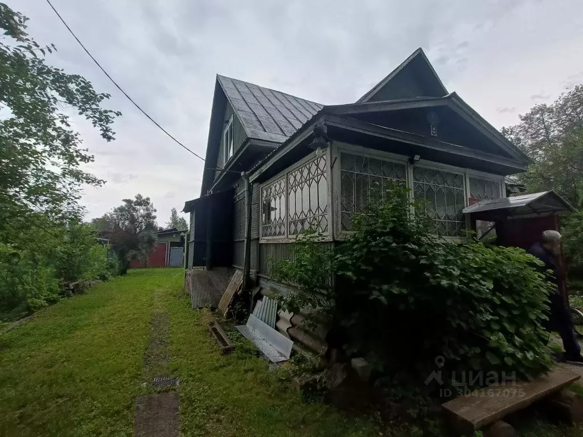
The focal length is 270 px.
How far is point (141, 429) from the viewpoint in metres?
2.61

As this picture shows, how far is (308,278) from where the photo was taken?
10.6 ft

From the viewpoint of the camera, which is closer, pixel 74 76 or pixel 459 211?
pixel 74 76

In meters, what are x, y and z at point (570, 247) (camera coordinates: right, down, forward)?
(9.17, 0.97, 8.77)

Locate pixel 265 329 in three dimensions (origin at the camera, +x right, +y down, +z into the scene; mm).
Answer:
(-479, 2048, 4926)

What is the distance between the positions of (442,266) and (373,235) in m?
0.77

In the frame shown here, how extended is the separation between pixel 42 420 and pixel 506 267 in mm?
5322

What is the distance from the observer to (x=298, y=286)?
423 cm

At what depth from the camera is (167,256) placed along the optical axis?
79.4 ft

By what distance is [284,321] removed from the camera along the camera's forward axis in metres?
4.70

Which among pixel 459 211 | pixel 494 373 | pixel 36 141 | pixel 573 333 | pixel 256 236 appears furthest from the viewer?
pixel 256 236

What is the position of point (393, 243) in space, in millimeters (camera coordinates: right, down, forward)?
(1112, 269, 2896)

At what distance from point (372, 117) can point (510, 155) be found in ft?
11.9

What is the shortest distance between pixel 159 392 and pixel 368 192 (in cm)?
390

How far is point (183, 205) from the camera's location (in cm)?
1071

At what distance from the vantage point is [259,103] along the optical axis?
28.9ft

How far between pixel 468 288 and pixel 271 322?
133 inches

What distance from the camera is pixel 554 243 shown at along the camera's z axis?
364cm

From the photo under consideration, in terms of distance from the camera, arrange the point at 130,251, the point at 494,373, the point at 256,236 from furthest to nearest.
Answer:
the point at 130,251 > the point at 256,236 > the point at 494,373

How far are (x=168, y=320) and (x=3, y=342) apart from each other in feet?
9.86

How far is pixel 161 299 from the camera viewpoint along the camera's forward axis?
8.57 metres

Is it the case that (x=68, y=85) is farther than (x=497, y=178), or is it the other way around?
(x=497, y=178)

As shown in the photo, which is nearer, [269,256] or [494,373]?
[494,373]
